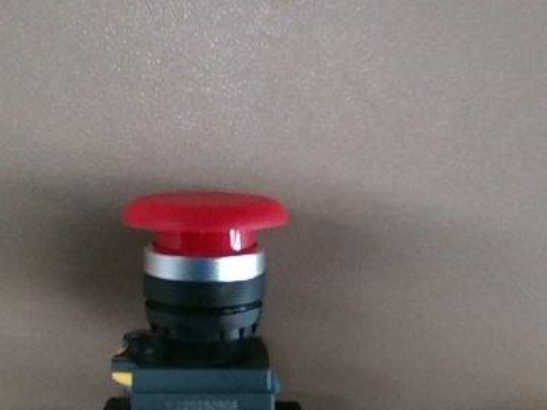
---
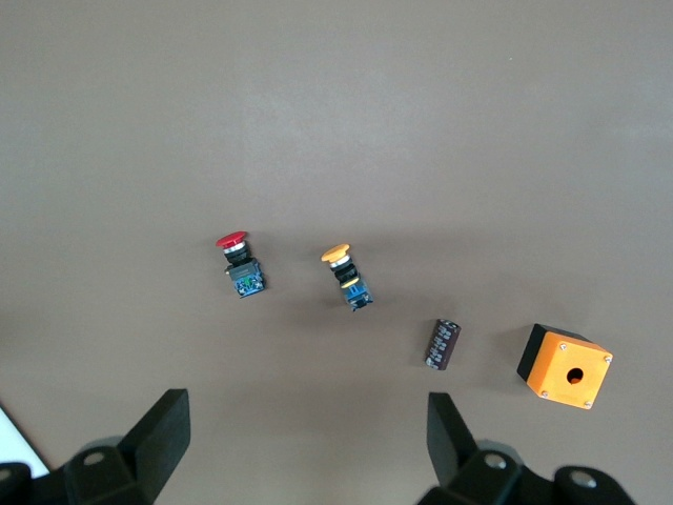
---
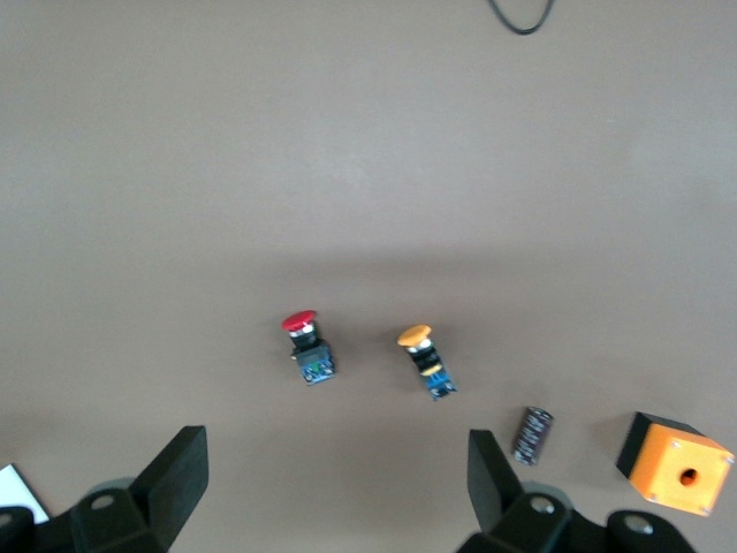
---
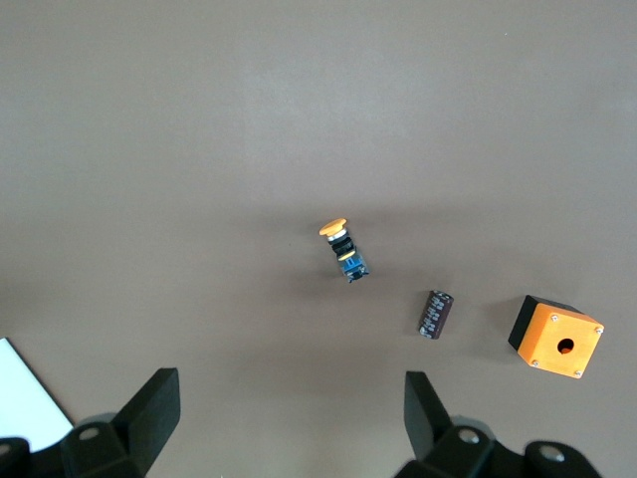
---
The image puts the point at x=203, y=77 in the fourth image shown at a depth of 48.1 centimetres.
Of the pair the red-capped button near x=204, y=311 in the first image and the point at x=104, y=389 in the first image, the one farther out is the point at x=104, y=389 in the first image.
